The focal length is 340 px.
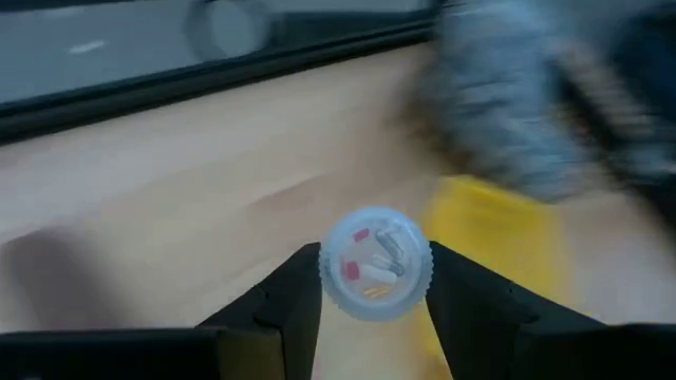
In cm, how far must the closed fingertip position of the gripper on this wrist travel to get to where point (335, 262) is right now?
1.7

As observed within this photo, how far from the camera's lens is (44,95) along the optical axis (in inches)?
9.88

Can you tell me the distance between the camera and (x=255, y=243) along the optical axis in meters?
0.262

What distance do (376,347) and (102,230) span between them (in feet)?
0.699

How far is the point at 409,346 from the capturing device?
0.881ft

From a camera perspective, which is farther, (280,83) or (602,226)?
(602,226)

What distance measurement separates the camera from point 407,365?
0.263m

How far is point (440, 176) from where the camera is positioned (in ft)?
1.158

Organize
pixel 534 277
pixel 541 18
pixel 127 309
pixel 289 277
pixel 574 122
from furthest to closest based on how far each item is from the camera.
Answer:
1. pixel 574 122
2. pixel 541 18
3. pixel 534 277
4. pixel 127 309
5. pixel 289 277

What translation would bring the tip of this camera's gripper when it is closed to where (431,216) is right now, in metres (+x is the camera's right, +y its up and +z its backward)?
(0.077, -0.003, -0.219)

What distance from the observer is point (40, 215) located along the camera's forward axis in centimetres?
22.3

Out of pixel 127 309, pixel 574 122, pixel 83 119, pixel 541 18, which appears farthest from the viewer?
pixel 574 122

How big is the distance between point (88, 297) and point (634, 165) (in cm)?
62.5

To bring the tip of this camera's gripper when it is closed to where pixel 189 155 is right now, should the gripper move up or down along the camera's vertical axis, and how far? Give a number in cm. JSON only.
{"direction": "up", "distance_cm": 5.0}

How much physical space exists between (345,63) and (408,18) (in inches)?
5.11

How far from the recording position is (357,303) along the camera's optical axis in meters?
0.096

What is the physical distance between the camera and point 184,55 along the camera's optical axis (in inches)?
11.96

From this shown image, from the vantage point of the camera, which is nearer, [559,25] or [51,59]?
[51,59]

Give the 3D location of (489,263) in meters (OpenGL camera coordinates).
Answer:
(0.143, -0.067, -0.328)

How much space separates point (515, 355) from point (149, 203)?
25.6 cm

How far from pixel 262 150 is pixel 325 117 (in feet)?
0.246

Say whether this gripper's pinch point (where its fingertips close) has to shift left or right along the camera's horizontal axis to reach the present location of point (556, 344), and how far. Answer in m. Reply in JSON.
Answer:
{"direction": "right", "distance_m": 0.021}

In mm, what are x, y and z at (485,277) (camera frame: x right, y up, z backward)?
(33, -19, -78)

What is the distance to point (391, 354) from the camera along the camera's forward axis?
26.2cm

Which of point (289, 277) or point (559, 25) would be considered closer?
point (289, 277)

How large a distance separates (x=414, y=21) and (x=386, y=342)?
0.383 m

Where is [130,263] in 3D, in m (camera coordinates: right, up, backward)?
(-0.142, -0.047, -0.229)
